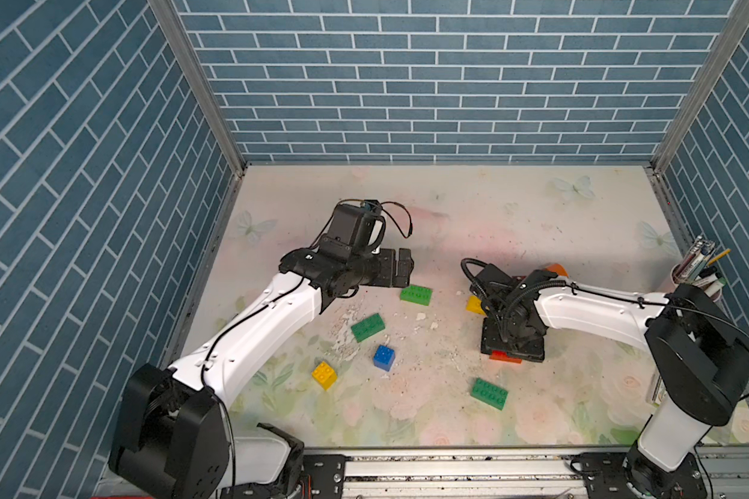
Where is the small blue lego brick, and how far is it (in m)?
(384, 357), 0.856 m
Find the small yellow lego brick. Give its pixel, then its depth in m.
(326, 376), 0.833 m
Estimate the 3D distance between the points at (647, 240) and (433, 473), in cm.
72.2
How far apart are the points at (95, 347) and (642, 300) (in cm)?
84.8
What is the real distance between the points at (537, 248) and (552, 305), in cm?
45.2
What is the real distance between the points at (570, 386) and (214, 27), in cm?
105.1
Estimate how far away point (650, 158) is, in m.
1.277
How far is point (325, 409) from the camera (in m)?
0.832
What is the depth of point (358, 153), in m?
1.248
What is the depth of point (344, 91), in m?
1.092
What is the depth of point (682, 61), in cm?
103.2
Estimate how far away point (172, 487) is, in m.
0.413
